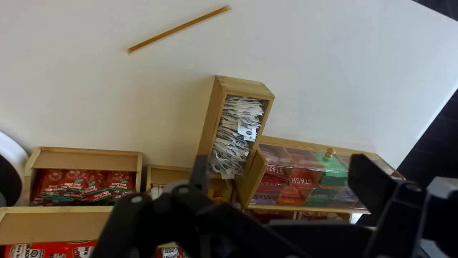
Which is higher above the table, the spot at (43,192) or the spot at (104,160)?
The spot at (43,192).
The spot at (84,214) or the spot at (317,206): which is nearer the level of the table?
The spot at (317,206).
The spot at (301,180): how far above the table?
Approx. 76mm.
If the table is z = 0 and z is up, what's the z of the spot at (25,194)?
Approx. 71mm.
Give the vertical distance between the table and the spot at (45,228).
Approx. 164mm.
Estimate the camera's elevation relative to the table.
Approx. 416mm.
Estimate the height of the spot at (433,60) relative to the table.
Approx. 0mm.
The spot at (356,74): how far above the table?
Approx. 0mm.
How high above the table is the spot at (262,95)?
Approx. 57mm.
